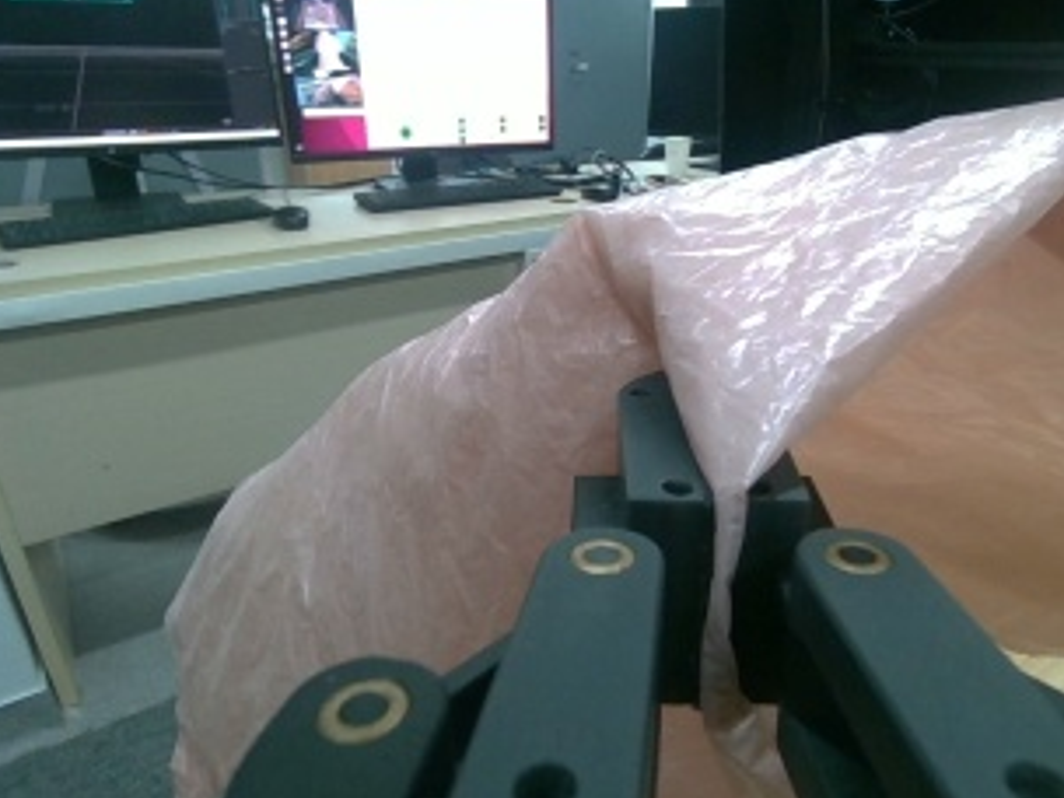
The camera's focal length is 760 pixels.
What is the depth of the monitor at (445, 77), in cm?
166.4
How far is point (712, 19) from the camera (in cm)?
198.0
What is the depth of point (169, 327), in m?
1.17
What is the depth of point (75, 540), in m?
1.69
